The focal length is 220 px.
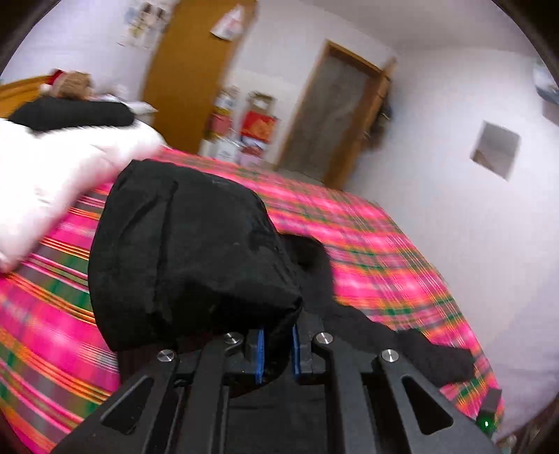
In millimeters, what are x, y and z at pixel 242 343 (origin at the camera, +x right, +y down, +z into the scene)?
(-13, 40, 76)

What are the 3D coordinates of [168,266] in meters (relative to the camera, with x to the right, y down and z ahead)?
(-0.047, 0.012, 0.084)

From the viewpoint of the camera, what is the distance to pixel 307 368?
63mm

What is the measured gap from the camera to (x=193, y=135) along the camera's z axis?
186.6cm

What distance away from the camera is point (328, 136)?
9.076 ft

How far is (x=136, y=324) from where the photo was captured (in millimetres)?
80

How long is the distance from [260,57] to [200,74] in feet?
2.683

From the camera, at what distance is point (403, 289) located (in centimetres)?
60.3

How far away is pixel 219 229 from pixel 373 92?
2778 millimetres

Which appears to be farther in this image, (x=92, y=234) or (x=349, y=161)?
(x=349, y=161)

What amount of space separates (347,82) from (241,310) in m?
3.263

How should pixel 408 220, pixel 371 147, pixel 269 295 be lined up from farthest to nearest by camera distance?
pixel 371 147
pixel 408 220
pixel 269 295

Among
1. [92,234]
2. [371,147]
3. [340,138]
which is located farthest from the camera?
[340,138]

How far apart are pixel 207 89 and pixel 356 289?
82.55 inches

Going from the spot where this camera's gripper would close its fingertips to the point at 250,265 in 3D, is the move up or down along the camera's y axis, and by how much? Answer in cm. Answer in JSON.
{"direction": "up", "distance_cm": 2.4}

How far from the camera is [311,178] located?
3.077m

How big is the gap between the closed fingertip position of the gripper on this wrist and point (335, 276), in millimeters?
458

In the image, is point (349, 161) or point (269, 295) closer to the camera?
point (269, 295)

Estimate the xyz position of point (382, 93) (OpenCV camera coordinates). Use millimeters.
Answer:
(1134, -1562, 1684)

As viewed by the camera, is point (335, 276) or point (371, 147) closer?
point (335, 276)

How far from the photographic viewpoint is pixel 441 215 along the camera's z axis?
49.44 inches

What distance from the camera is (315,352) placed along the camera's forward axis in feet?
0.237

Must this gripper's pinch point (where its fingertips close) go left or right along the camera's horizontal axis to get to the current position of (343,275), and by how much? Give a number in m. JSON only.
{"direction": "right", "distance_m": 0.191}

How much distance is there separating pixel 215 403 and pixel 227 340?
0.102 ft

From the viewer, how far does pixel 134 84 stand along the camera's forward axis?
1.260m

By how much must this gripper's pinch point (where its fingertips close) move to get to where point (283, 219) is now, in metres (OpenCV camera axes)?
(0.025, -0.104, 0.594)

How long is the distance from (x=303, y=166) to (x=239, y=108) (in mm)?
1275
